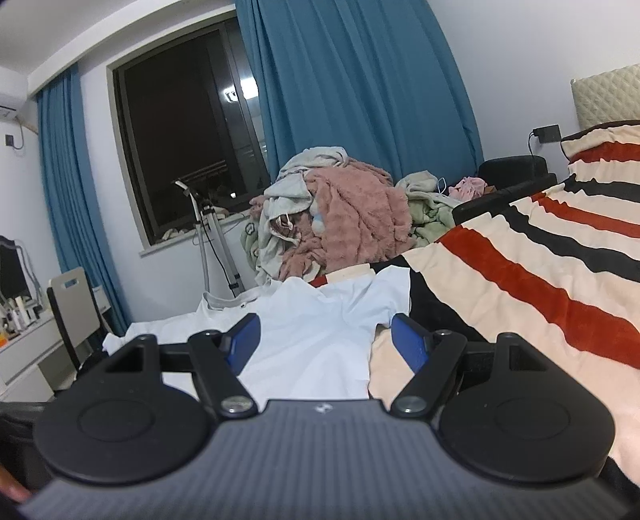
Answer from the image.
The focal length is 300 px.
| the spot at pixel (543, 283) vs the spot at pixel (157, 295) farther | The spot at pixel (157, 295) |
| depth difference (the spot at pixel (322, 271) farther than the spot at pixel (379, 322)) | 0.84 m |
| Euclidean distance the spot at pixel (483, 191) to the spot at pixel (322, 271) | 1.03 m |
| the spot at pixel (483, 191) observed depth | 1.51 m |
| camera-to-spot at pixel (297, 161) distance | 1.51 m |
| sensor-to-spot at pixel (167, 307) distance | 1.82 m |
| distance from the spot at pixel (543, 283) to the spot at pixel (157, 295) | 2.09 m |
